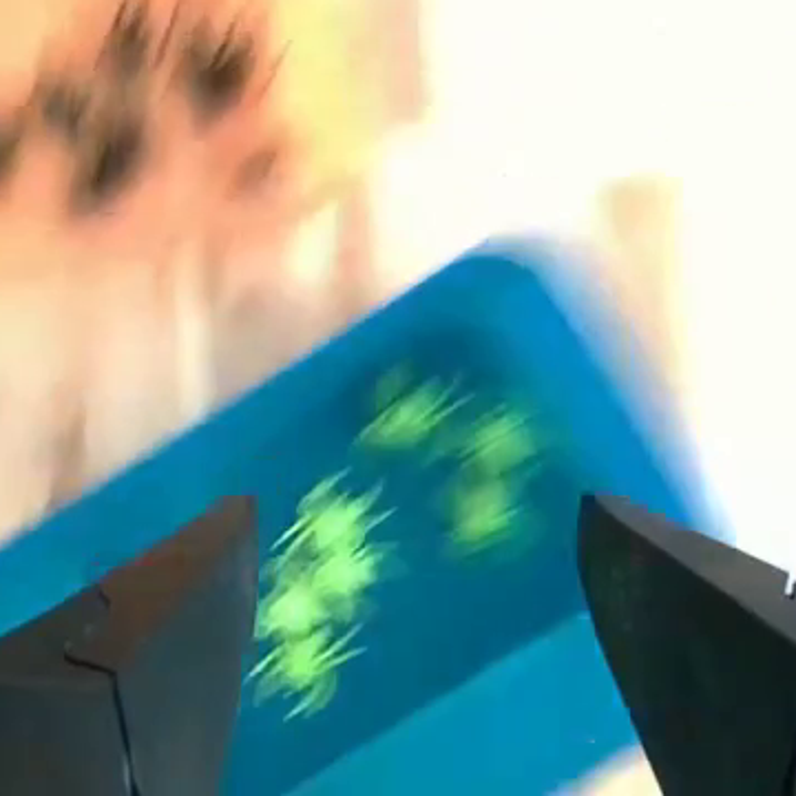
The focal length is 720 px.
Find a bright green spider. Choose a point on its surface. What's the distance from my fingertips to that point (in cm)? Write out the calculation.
Where the fingertips would meet: at (430, 519), depth: about 10.9 cm
Bright green spider: at (483, 498), depth: about 23.7 cm
Ahead = object depth - fingertip depth = 23.7 - 10.9 = 12.8 cm
Right of the fingertips: about 3.0 cm
Down from the fingertips: about 1.5 cm
Straight-line distance = sqrt(ahead^2 + right^2 + down^2) = sqrt(12.8^2 + 3.0^2 + 1.5^2) = 13.2 cm
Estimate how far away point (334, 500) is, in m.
0.24
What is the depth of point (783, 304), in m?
0.24
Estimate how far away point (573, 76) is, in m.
0.24
